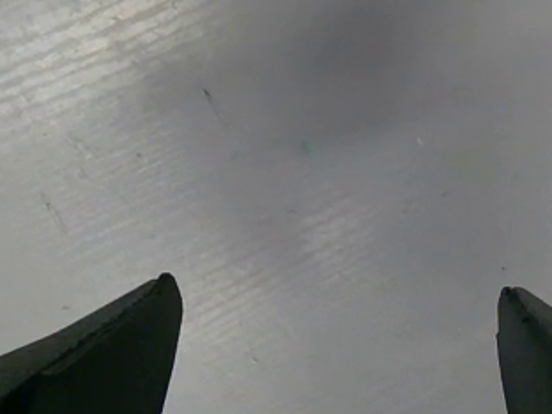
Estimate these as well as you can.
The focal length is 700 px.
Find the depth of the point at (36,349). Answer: Somewhere near 10.9 cm.
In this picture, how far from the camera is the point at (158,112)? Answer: Estimated at 23.0 cm.
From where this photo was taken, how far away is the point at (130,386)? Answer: About 12.3 cm from the camera.
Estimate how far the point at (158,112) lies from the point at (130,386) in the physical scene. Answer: Roughly 12.4 cm.
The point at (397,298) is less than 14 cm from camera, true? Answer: No.
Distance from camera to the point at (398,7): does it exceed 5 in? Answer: Yes.
